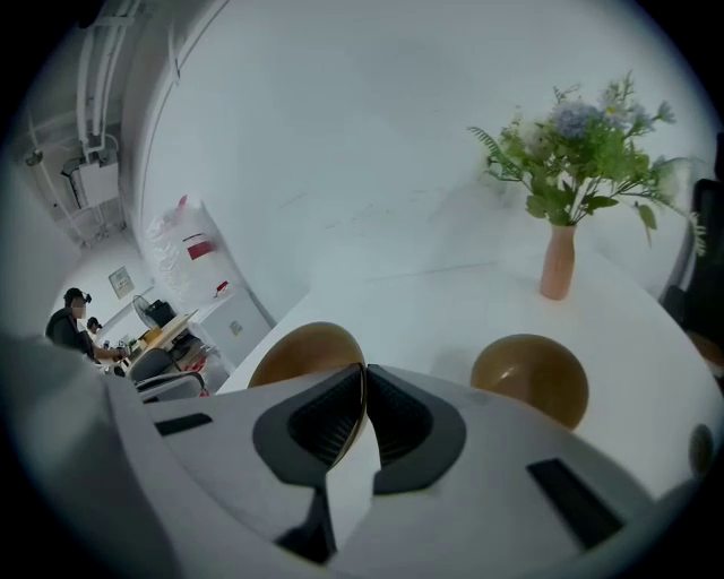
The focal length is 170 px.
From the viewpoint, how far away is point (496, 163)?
21.1cm

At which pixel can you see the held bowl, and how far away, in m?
[303, 351], 0.147 m

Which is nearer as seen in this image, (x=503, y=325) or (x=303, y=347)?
(x=303, y=347)

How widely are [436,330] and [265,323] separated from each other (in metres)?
0.891

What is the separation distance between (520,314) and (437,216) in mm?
270

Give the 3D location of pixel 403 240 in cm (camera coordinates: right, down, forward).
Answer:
(10.0, -11.3, 42.6)

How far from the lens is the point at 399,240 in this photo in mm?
428

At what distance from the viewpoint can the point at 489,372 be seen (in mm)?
150

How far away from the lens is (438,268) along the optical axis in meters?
0.432

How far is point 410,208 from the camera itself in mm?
379

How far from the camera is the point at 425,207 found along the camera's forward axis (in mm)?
367

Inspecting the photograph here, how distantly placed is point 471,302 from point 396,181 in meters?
0.308

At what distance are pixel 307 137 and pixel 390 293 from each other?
0.467 metres

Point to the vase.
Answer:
(556, 259)

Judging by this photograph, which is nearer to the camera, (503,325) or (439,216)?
(503,325)

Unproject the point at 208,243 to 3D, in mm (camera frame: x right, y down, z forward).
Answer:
(-773, -202, 666)

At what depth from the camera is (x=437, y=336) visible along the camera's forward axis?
263 millimetres

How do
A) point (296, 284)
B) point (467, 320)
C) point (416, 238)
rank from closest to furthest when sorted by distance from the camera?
point (467, 320) < point (416, 238) < point (296, 284)

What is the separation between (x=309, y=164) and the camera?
0.393m
